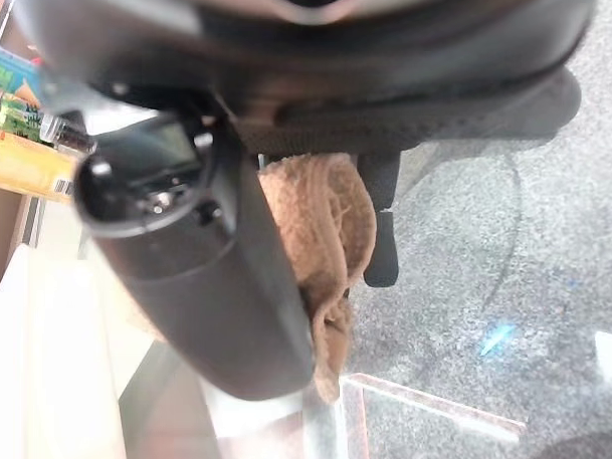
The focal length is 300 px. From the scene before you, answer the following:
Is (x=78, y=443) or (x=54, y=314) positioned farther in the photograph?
(x=54, y=314)

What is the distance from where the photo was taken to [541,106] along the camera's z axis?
397 mm

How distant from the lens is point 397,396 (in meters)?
0.46

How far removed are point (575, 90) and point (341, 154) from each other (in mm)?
471

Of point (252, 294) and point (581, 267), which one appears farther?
point (581, 267)

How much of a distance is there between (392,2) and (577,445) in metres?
0.51

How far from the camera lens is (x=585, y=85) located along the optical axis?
42.5cm

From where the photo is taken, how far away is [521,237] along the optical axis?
1.400 ft

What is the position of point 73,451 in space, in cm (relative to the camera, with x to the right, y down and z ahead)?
(-16.9, 16.2, 21.3)

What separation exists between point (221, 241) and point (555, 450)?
499 mm

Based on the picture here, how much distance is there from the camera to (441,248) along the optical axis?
48.1 cm

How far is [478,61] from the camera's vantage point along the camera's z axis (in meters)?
0.05

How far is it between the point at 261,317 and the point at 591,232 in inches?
18.98

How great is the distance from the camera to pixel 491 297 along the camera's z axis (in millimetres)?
424

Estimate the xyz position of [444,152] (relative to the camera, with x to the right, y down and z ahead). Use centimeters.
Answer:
(23.3, -13.0, 52.0)

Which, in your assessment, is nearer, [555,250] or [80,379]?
[80,379]

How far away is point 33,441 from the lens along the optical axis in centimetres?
20.1
